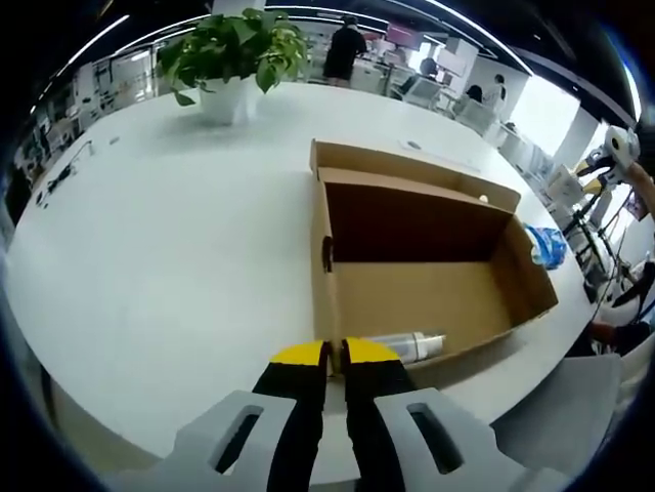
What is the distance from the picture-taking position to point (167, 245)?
210 mm

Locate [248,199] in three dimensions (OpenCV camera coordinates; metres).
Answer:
(-0.121, -0.062, 0.279)

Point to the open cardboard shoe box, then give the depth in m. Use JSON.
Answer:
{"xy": [420, 272], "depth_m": 0.254}

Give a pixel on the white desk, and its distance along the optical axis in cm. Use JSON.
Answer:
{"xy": [154, 256], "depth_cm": 19.6}

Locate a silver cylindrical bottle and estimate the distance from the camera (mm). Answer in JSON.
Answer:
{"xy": [409, 345], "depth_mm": 166}

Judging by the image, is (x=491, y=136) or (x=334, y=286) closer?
(x=334, y=286)

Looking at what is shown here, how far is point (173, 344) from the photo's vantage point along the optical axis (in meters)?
0.15

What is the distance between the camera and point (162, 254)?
7.91 inches

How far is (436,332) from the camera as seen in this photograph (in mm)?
207

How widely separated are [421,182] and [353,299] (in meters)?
0.26

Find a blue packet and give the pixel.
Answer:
(546, 246)

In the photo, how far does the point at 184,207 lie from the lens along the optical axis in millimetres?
250

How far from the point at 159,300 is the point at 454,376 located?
33.2cm

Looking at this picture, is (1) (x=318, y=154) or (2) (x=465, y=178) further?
(2) (x=465, y=178)

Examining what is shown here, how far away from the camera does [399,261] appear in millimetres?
259

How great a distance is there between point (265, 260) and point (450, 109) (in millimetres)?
3262

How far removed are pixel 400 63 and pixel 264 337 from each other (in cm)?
362.1

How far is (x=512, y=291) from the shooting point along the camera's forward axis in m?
0.24

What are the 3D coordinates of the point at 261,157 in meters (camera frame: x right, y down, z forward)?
(-0.132, -0.154, 0.348)

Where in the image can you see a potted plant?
(233, 56)

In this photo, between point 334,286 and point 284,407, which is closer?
point 284,407

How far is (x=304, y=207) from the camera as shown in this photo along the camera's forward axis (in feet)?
0.94
